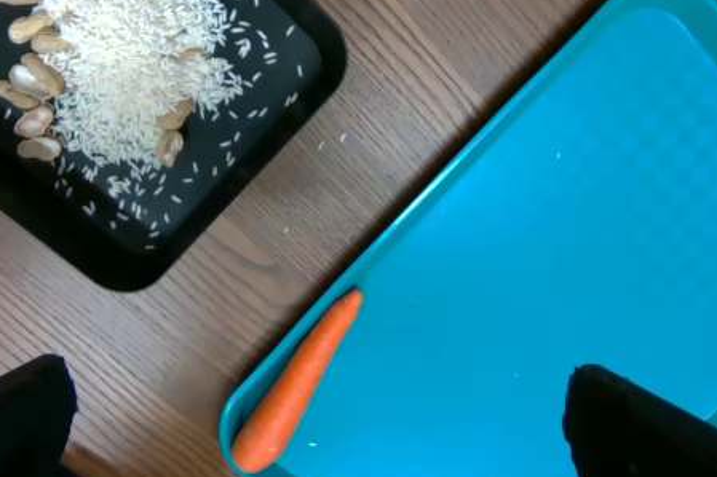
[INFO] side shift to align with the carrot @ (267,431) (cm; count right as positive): -3.3
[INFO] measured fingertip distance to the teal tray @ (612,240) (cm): 31.2
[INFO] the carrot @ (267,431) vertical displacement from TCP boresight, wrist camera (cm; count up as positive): -19.8
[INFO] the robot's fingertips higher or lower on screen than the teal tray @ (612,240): lower
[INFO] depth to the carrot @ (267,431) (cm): 32.2
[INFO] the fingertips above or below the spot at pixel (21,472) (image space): above
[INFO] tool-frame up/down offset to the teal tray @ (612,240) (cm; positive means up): -10.1
